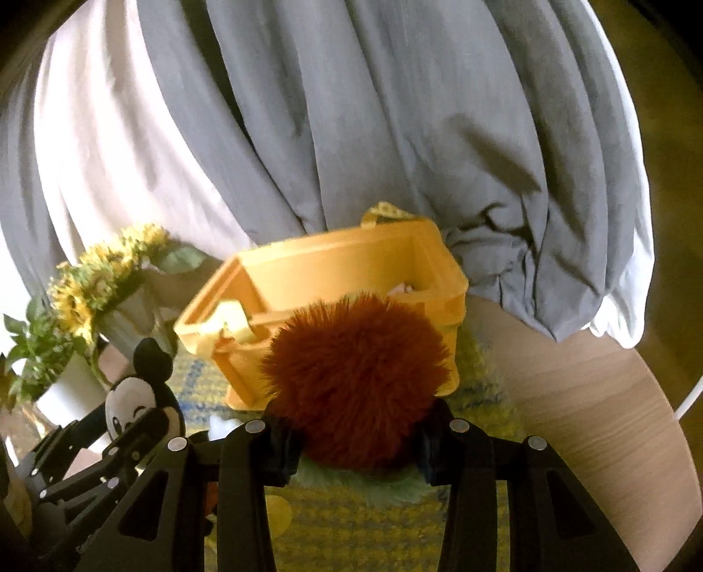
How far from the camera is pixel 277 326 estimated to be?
0.758ft

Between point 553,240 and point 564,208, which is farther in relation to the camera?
point 553,240

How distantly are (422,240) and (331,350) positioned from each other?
270 millimetres

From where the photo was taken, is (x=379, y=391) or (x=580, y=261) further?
(x=580, y=261)

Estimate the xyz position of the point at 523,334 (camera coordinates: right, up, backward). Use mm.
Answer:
(242, -46, -336)

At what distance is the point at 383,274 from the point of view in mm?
387

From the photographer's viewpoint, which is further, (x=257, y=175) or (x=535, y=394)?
(x=257, y=175)

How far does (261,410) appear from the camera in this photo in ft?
0.990

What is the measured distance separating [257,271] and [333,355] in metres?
0.343

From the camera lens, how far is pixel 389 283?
39.6cm

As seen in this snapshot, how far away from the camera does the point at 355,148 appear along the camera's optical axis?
1.025 feet

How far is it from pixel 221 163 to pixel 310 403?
1.299ft

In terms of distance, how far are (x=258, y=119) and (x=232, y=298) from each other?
25.8 centimetres

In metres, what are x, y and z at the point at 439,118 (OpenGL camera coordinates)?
(0.105, 0.230, -0.270)

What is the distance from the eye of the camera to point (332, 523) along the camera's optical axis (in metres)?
0.185

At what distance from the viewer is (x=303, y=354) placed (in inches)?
3.31

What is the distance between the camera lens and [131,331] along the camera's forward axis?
1.117ft

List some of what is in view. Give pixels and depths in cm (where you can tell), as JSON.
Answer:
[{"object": "basket", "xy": [342, 264], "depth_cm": 38.0}, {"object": "round wooden table", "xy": [584, 396]}, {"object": "green fringe", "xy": [395, 484], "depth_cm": 7.3}, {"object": "mouse plush", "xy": [136, 405], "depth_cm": 11.2}]
